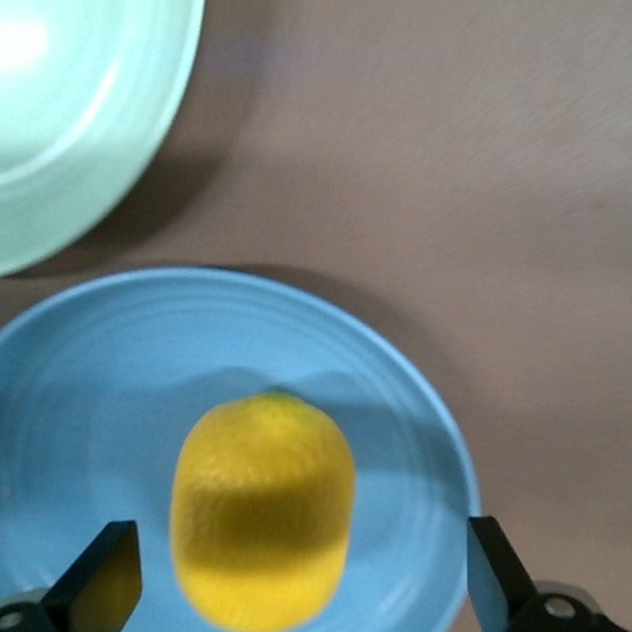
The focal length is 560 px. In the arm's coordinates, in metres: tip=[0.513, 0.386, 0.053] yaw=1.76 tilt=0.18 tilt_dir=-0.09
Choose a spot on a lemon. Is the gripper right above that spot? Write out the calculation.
Lemon: at (262, 490)
Going straight down, the gripper lands at: (307, 513)
Error right in the picture: about -0.012 m
Error up in the picture: about 0.010 m
Picture right, in the arm's axes = (cos(yaw), sin(yaw)) = (cos(1.76), sin(1.76)) = (-0.188, 0.982)
Picture up, in the arm's axes = (-sin(yaw), cos(yaw)) = (-0.982, -0.188)
Move = error right * picture right + error up * picture up = -0.012 * (-0.188, 0.982) + 0.010 * (-0.982, -0.188) = (-0.008, -0.014) m
Goal = tip + move = (0.513, 0.386) + (-0.008, -0.014) = (0.505, 0.372) m
Distance to move = sqrt((-0.008)^2 + (-0.014)^2) = 0.016 m
Lined up (within 0.02 m)? 0.016 < 0.02, so yes
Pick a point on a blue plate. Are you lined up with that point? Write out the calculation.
Blue plate: at (71, 413)
Going straight down, the gripper lands at: (307, 513)
Error right in the picture: about -0.090 m
Error up in the picture: about 0.016 m
Picture right, in the arm's axes = (cos(yaw), sin(yaw)) = (cos(1.76), sin(1.76)) = (-0.188, 0.982)
Picture up, in the arm's axes = (-sin(yaw), cos(yaw)) = (-0.982, -0.188)
Move = error right * picture right + error up * picture up = -0.090 * (-0.188, 0.982) + 0.016 * (-0.982, -0.188) = (0.001, -0.091) m
Goal = tip + move = (0.513, 0.386) + (0.001, -0.091) = (0.514, 0.295) m
Distance to move = sqrt(0.001^2 + (-0.091)^2) = 0.091 m
Lined up (within 0.02 m)? 0.091 >= 0.02, so no
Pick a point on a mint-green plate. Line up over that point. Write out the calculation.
Mint-green plate: at (29, 89)
Going straight down, the gripper lands at: (307, 513)
Error right in the picture: about -0.089 m
Error up in the picture: about 0.127 m
Picture right, in the arm's axes = (cos(yaw), sin(yaw)) = (cos(1.76), sin(1.76)) = (-0.188, 0.982)
Picture up, in the arm's axes = (-sin(yaw), cos(yaw)) = (-0.982, -0.188)
Move = error right * picture right + error up * picture up = -0.089 * (-0.188, 0.982) + 0.127 * (-0.982, -0.188) = (-0.108, -0.111) m
Goal = tip + move = (0.513, 0.386) + (-0.108, -0.111) = (0.405, 0.275) m
Distance to move = sqrt((-0.108)^2 + (-0.111)^2) = 0.155 m
Already lined up (within 0.02 m)? 0.155 >= 0.02, so no
